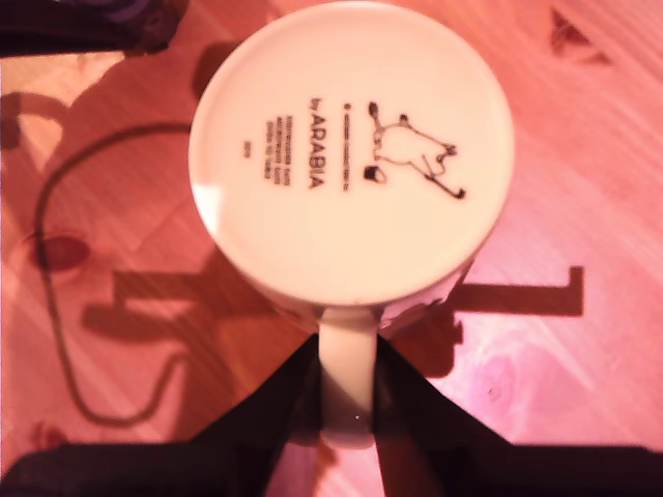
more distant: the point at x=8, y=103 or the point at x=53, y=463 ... point at x=8, y=103
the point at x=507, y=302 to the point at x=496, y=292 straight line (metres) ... 0.006
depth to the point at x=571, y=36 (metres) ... 0.180
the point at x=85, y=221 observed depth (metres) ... 0.202
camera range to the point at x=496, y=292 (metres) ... 0.183
